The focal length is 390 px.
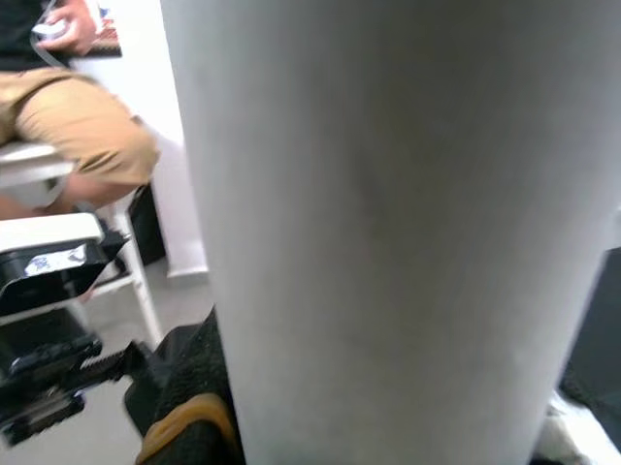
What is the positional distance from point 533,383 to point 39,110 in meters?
1.033

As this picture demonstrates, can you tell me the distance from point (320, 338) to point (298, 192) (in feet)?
0.071

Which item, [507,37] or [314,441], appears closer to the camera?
[507,37]

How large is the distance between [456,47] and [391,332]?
0.120 ft

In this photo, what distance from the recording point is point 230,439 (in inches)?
2.46

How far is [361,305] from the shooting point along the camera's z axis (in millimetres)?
54

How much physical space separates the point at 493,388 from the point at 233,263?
43 millimetres

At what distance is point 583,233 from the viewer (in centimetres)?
5.2

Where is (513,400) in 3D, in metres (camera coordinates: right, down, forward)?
(0.031, 0.027, 0.060)

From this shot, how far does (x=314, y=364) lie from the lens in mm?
59

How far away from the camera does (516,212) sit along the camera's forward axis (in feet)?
0.159

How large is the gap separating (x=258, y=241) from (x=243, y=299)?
11 mm

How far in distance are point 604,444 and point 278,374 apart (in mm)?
54

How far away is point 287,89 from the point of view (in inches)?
1.93

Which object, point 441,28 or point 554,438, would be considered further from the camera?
point 554,438

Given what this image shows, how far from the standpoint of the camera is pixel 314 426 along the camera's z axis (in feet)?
0.205

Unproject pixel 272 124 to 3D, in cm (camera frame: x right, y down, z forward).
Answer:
(-0.5, -1.4, 5.1)

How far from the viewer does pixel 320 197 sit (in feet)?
0.171

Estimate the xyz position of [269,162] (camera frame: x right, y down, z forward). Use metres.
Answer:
(-0.005, -0.009, 0.053)

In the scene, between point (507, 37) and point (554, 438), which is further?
point (554, 438)

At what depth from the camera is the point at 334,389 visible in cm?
5.9
